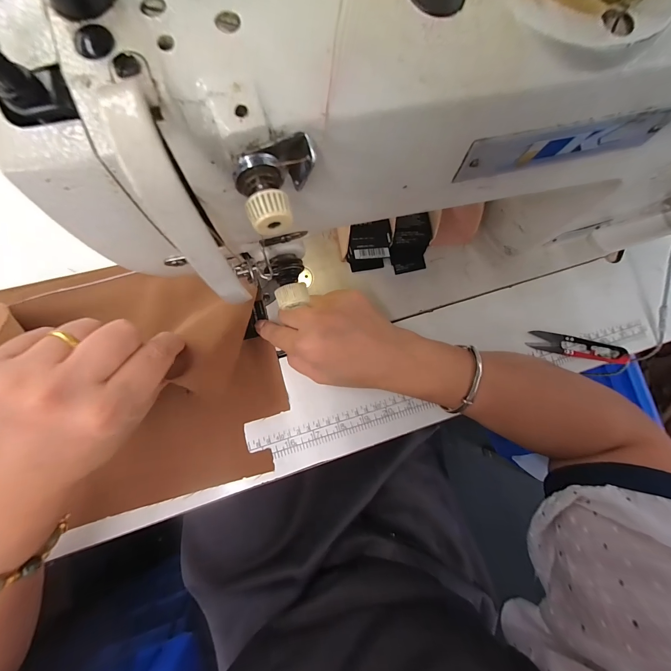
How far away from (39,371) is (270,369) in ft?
0.567

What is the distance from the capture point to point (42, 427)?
14.9 cm

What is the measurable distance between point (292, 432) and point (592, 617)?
24.9cm

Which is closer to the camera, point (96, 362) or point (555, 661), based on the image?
point (96, 362)

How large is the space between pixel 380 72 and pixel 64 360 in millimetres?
196

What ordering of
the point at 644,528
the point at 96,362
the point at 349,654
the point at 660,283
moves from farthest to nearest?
the point at 660,283
the point at 349,654
the point at 644,528
the point at 96,362

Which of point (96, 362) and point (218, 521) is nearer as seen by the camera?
point (96, 362)

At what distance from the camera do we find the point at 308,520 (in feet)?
1.275

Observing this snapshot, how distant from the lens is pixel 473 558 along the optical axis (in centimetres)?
45.8

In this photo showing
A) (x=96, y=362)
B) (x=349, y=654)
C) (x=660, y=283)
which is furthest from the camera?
(x=660, y=283)

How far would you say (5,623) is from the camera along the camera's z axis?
0.666 feet

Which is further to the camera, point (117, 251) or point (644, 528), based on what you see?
point (644, 528)

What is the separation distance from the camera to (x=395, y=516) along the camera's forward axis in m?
0.431

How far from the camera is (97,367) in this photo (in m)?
0.161

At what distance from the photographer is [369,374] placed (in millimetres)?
248

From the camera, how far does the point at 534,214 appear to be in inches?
10.95

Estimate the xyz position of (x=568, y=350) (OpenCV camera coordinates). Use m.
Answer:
(0.249, 0.016, 0.321)

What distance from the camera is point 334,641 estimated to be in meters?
0.256

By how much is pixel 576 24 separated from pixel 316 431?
0.982ft

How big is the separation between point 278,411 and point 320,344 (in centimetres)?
10.3

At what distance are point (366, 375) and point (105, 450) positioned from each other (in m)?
0.178

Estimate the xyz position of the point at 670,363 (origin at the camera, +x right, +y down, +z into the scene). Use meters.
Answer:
(0.537, 0.044, 0.481)

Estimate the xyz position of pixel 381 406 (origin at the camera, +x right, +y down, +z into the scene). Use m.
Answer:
(0.046, 0.072, 0.305)
